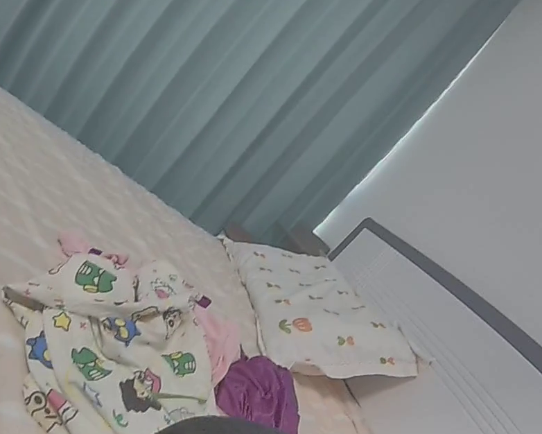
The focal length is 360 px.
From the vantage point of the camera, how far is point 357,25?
5.227 ft

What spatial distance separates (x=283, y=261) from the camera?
1247 mm

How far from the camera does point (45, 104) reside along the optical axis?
4.442 ft

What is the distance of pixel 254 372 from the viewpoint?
1.759 ft

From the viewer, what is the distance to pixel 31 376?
0.262 metres

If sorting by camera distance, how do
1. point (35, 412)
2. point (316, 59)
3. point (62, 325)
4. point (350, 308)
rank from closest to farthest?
1. point (35, 412)
2. point (62, 325)
3. point (350, 308)
4. point (316, 59)

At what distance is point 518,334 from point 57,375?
0.908 m

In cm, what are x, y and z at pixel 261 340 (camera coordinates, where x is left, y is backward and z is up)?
(1.6, -79.5, -27.8)

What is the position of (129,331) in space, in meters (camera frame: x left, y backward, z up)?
(0.152, -0.354, -0.121)

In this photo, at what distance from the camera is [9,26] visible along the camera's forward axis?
119.0 centimetres

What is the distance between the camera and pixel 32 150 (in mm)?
757

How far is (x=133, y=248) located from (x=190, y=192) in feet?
3.109

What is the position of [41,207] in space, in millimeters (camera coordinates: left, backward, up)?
(407, -570, 32)

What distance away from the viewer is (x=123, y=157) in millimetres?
1516

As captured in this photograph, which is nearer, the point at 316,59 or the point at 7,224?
the point at 7,224

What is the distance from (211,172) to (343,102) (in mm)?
684

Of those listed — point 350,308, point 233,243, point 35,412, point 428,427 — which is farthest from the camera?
point 233,243

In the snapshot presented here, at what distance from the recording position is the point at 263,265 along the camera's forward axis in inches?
45.14

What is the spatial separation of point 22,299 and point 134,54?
1356 millimetres

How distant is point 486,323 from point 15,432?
963 mm

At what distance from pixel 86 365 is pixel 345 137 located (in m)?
1.619

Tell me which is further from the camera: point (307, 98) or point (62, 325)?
point (307, 98)

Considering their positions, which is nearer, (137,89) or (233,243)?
(233,243)
